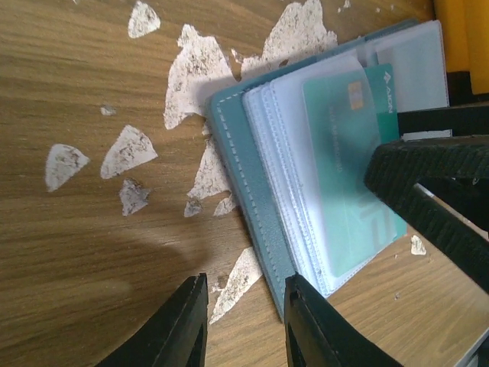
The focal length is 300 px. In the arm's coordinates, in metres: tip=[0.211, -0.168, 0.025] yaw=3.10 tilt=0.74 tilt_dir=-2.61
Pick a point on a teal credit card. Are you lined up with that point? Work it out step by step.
Teal credit card: at (350, 106)
Going straight down, the gripper lands at: (216, 278)
Gap right in the picture ≈ 0.055 m
Gap up in the picture ≈ 0.064 m
Picture right, in the arm's axes = (cos(yaw), sin(yaw)) = (cos(3.10), sin(3.10)) = (-0.999, 0.042)
Picture up, in the arm's axes = (-sin(yaw), cos(yaw)) = (-0.042, -0.999)
Move = gap right × picture right + gap up × picture up = 0.055 × (-0.999, 0.042) + 0.064 × (-0.042, -0.999) = (-0.058, -0.062) m
New position = tip + move = (0.211, -0.168) + (-0.058, -0.062) = (0.153, -0.230) m
Distance to move = √((-0.058)² + (-0.062)²) = 0.085 m
Lined up (within 0.02 m)? 0.085 ≥ 0.02, so no
